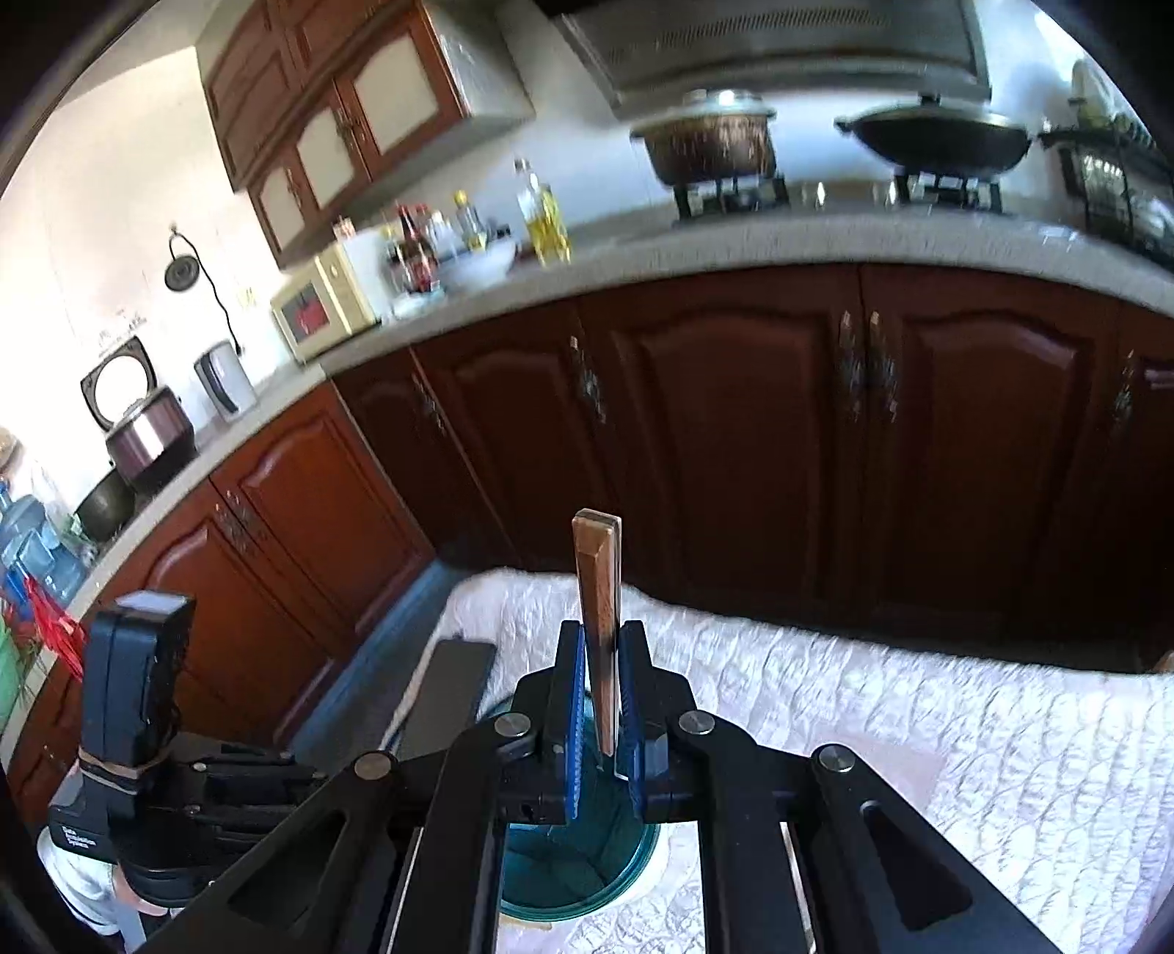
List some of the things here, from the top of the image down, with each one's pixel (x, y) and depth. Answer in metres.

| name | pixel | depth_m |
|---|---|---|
| cooking oil bottle | [546, 227] | 0.869 |
| cooking oil bottle | [473, 232] | 0.967 |
| cream microwave oven | [347, 289] | 1.019 |
| electric kettle | [219, 370] | 0.868 |
| black rectangular object | [454, 682] | 0.399 |
| teal plastic bucket | [576, 869] | 0.176 |

